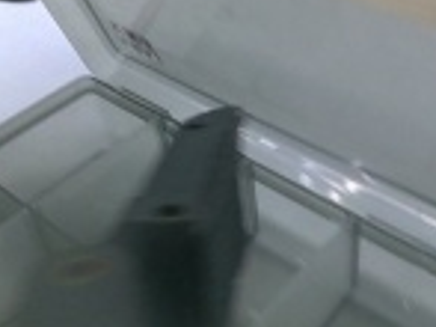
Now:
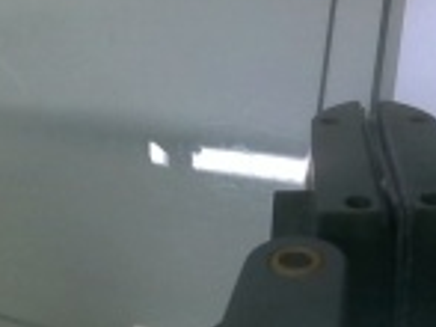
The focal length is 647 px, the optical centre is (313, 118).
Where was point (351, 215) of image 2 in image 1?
on the gripper
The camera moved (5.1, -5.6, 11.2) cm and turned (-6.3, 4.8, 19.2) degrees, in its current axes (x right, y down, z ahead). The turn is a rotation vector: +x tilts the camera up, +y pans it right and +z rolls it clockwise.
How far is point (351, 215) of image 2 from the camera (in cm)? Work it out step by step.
In image 1: it moves with the camera, so can't triangulate
Estimated depth: about 7.9 cm
